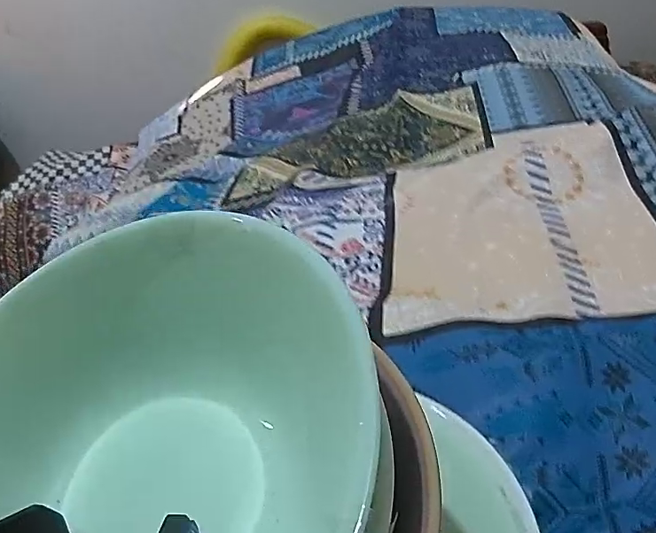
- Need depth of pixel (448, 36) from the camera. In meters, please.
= 0.670
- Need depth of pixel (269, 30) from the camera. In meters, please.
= 1.446
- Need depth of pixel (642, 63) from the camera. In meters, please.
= 1.375
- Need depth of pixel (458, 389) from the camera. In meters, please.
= 0.216
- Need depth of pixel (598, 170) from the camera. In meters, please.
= 0.331
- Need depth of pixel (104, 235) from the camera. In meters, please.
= 0.149
